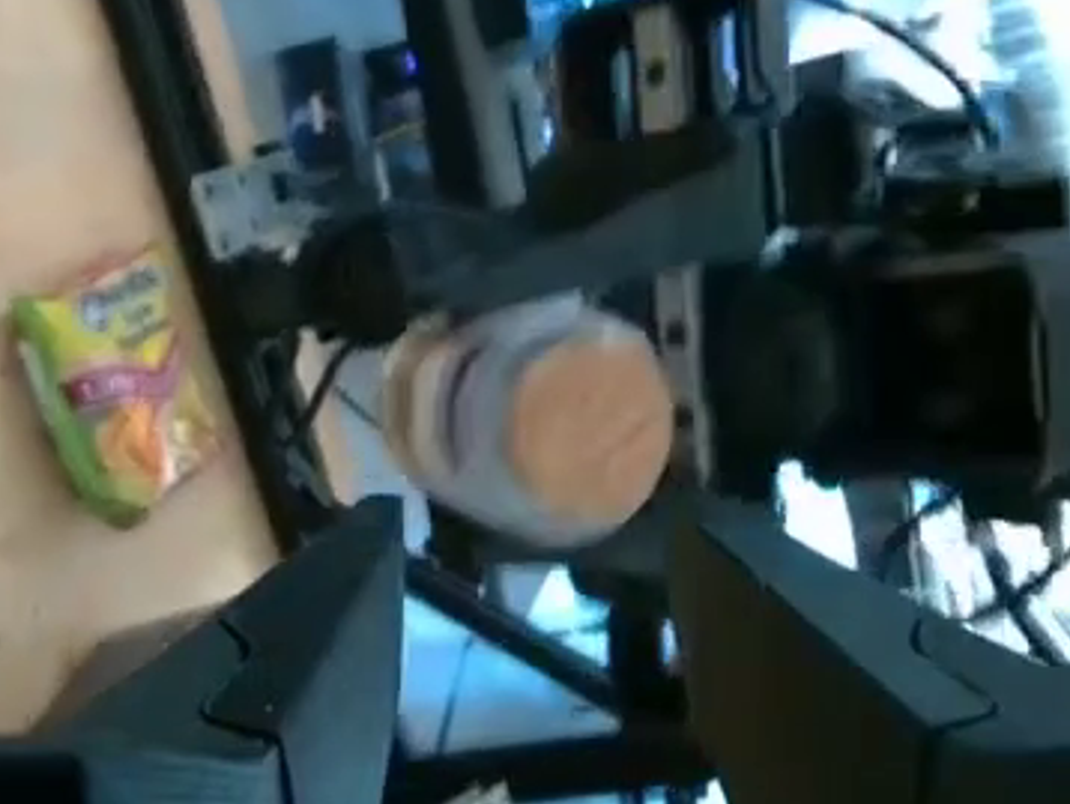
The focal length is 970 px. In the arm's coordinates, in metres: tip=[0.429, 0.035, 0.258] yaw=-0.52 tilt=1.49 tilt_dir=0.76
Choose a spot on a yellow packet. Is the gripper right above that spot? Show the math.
Yellow packet: at (103, 345)
Going straight down, the gripper lands: left of the picture
Error right in the picture ≈ 0.120 m
Error up in the picture ≈ 0.261 m
Picture right, in the arm's axes = (cos(yaw), sin(yaw)) = (cos(-0.52), sin(-0.52)) = (0.868, -0.497)
Picture up, in the arm's axes = (-sin(yaw), cos(yaw)) = (0.497, 0.868)
Move = error right × picture right + error up × picture up = 0.120 × (0.868, -0.497) + 0.261 × (0.497, 0.868) = (0.234, 0.167) m
New position = tip + move = (0.429, 0.035) + (0.234, 0.167) = (0.663, 0.202) m
Length of the move = √(0.234² + 0.167²) = 0.287 m
Lined up (within 0.02 m)? 0.287 ≥ 0.02, so no
